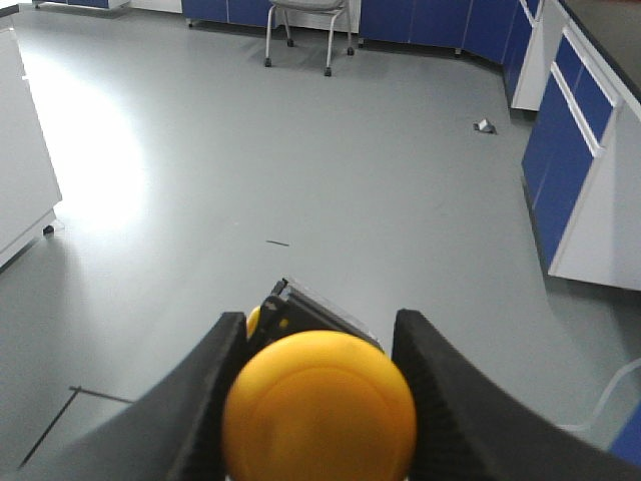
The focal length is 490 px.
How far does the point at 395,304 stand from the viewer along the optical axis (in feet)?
5.343

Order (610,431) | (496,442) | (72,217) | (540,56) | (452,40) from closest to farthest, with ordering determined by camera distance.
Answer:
1. (496,442)
2. (610,431)
3. (72,217)
4. (540,56)
5. (452,40)

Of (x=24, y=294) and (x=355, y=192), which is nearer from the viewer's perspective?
(x=24, y=294)

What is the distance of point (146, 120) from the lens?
266.0 centimetres

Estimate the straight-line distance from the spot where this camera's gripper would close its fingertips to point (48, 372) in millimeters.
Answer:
1484

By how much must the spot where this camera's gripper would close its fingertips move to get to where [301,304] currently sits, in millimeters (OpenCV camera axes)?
(-6, -5, 34)

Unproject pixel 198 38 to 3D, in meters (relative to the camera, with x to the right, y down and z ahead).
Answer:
(-0.951, -1.458, 3.902)

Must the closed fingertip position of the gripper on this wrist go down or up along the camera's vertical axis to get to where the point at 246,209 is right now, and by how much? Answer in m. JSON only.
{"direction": "up", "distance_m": 0.092}

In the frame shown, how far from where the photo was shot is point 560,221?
5.329ft

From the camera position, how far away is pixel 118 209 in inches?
78.26

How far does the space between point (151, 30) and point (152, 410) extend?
4.422 m

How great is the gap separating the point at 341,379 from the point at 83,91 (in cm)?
327.4

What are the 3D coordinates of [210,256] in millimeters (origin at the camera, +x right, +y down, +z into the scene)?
(-393, 111, 1780)

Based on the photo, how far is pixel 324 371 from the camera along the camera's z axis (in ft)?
0.318

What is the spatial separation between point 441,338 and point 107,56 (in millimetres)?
3867

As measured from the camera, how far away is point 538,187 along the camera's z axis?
76.34 inches

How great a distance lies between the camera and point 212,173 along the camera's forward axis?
2250 mm

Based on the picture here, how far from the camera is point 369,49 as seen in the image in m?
3.877

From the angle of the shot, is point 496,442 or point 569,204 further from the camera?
point 569,204

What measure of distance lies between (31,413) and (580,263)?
5.386 feet

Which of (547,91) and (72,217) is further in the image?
(547,91)

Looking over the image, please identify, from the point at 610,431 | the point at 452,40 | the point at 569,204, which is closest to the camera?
the point at 610,431

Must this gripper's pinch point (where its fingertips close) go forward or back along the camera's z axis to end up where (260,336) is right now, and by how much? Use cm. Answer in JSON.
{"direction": "forward", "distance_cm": 3.1}

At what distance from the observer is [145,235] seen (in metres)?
1.859

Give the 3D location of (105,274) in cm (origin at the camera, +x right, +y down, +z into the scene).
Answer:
(-72.4, 16.5, 168.3)

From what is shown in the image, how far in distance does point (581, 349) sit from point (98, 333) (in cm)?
143.9

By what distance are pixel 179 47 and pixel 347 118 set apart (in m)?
1.648
